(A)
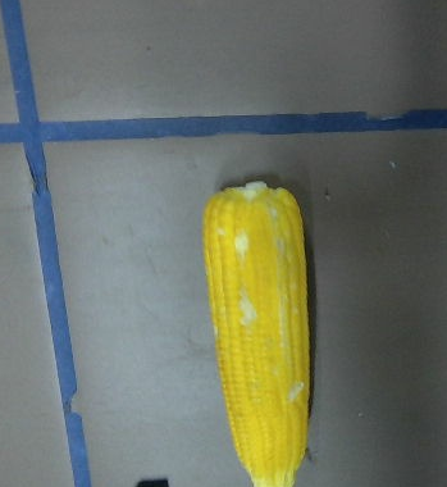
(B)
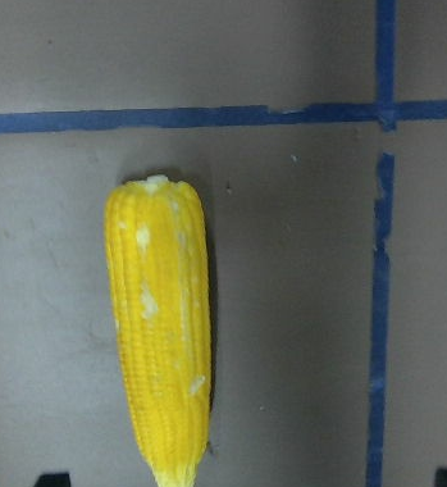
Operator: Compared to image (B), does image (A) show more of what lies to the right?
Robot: no
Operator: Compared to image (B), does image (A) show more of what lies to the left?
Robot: yes
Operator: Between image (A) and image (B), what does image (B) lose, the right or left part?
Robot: left
